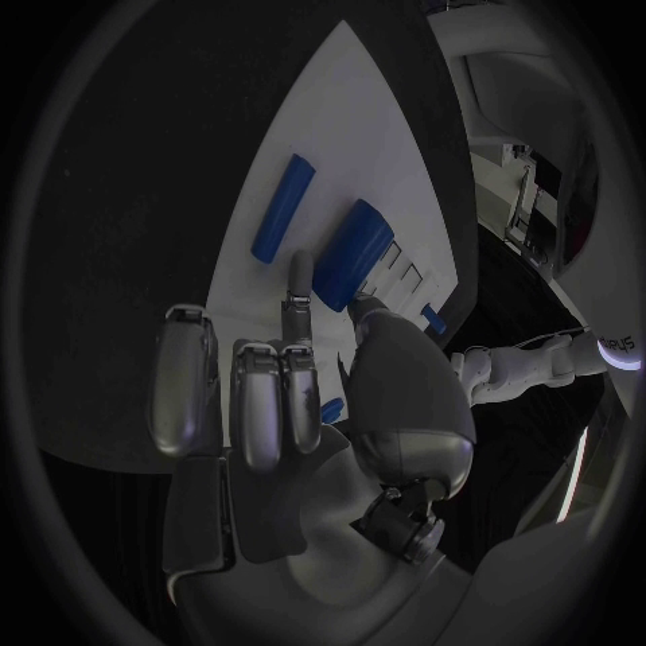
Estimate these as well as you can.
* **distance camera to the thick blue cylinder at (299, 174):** 81 mm
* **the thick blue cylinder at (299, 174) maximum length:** 51 mm
